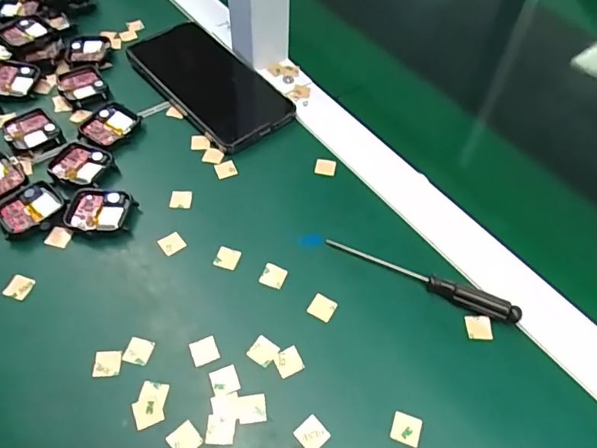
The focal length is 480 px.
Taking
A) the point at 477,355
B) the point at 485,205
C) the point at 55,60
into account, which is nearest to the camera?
the point at 477,355

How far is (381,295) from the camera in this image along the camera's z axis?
32.5 centimetres

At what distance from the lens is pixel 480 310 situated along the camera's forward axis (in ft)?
1.02

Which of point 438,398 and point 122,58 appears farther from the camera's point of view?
point 122,58

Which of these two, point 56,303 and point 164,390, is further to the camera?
point 56,303

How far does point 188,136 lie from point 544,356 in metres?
0.31

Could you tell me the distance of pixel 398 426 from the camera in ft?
0.91

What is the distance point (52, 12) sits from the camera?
491 mm

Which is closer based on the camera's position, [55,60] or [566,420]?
[566,420]

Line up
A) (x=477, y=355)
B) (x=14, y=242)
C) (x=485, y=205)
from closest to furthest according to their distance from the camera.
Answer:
(x=477, y=355) → (x=14, y=242) → (x=485, y=205)

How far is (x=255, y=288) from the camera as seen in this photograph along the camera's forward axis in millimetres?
329

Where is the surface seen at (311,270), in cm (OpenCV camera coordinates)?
(0.9, 3.2, 33.5)

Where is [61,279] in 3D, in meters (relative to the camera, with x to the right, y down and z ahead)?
(-0.162, 0.038, 0.330)

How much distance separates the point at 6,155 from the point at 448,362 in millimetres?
361

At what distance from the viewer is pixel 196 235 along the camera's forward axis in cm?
35.2

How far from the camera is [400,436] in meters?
0.27

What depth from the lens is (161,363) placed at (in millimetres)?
296

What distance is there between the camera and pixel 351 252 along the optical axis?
13.57 inches

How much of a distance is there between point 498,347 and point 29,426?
0.28m

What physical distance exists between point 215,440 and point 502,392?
17.1 centimetres

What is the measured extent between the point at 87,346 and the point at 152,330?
40mm

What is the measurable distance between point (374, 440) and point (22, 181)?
0.31 m

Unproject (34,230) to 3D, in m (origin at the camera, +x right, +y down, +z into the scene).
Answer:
(-0.188, 0.005, 0.344)
